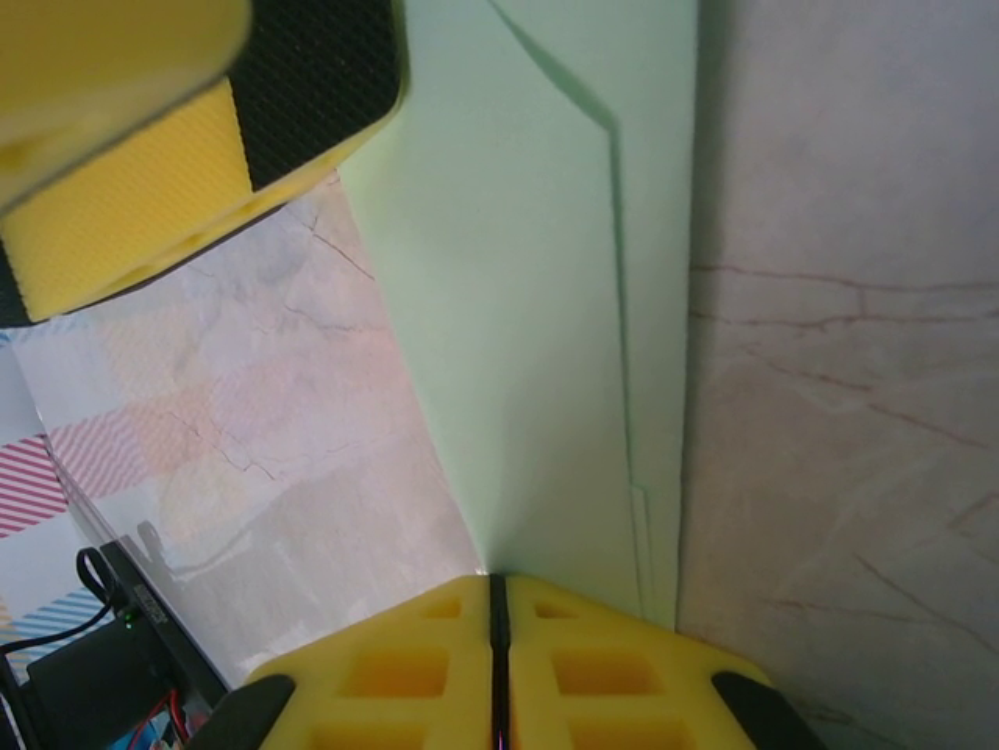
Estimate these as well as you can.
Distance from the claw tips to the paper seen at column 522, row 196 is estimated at 0.061 meters.
